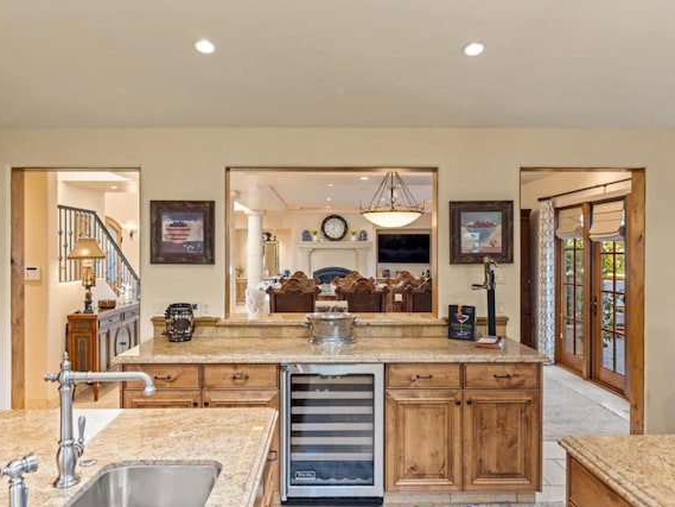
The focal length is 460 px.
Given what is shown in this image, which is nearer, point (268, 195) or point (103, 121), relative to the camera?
point (103, 121)

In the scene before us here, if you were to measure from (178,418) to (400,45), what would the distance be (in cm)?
220

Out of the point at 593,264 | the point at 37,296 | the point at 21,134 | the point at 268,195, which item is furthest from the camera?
the point at 268,195

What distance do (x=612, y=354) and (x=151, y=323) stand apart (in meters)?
4.90

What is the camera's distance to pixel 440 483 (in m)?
2.78

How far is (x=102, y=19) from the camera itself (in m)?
2.38

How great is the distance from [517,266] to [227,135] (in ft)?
7.93

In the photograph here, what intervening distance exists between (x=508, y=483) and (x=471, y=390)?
2.00ft

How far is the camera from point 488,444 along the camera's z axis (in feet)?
9.14

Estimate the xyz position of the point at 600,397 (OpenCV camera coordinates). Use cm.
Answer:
(282, 154, 491)

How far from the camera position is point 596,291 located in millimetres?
5474

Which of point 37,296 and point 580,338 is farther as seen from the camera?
point 580,338

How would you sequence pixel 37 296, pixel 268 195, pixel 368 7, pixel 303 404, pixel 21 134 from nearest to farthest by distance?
pixel 368 7
pixel 303 404
pixel 21 134
pixel 37 296
pixel 268 195

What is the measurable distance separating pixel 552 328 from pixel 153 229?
5206 mm

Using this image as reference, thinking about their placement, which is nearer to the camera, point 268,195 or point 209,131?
point 209,131

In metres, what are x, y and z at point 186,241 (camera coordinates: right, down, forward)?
(-1.13, -0.09, 3.41)

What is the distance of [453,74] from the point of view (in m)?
2.83

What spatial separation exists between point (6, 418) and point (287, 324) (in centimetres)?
193

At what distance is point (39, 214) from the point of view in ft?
14.2

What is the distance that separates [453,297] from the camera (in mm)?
3488

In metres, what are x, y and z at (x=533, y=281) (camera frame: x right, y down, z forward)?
(2.77, 0.40, 6.49)

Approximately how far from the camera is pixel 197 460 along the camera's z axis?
55.6 inches

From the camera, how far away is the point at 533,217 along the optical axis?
21.6ft
